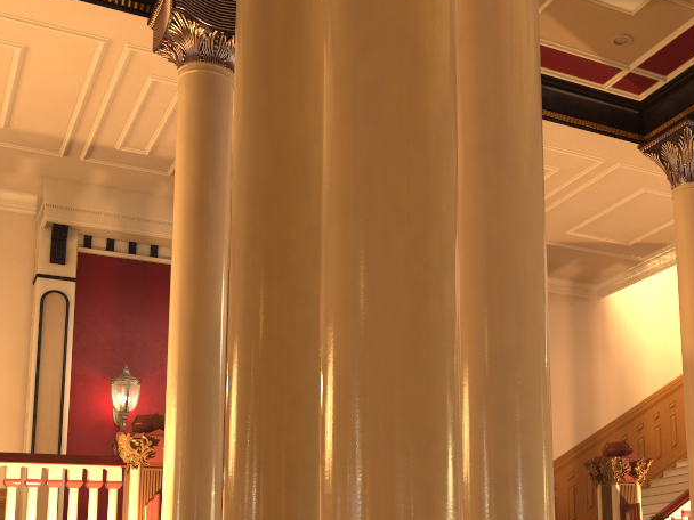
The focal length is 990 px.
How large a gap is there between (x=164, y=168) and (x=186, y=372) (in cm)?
485

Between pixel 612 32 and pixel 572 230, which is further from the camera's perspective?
pixel 572 230

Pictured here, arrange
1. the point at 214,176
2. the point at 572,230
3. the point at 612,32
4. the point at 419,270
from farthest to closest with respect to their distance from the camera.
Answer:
the point at 572,230
the point at 612,32
the point at 214,176
the point at 419,270

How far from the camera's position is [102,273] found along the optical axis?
37.3ft

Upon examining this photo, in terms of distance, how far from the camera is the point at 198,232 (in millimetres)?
6591

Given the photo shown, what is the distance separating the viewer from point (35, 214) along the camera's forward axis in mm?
11558

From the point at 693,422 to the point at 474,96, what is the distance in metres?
5.12

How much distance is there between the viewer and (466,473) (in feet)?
11.1

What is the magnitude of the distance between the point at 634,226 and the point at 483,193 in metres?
8.89

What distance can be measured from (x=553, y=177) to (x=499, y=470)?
7789 mm

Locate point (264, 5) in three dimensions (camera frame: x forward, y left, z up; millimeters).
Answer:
(3513, 265, 820)

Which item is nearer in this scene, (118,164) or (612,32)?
(612,32)

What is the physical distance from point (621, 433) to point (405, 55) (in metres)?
12.1

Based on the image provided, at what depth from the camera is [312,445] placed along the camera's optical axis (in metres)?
3.05

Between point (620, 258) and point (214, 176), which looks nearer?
point (214, 176)

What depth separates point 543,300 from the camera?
11.7ft

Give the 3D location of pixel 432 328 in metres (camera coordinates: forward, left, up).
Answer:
(2.37, -0.20, -0.16)

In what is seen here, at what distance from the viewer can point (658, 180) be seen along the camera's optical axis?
1073 centimetres

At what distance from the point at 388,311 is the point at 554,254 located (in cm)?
1099

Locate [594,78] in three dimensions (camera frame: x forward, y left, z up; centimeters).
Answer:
(854, -208, 155)

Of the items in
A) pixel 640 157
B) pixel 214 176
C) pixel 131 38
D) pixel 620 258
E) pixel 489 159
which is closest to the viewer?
pixel 489 159

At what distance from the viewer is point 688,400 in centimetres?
797

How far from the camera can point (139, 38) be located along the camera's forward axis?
8.52 meters
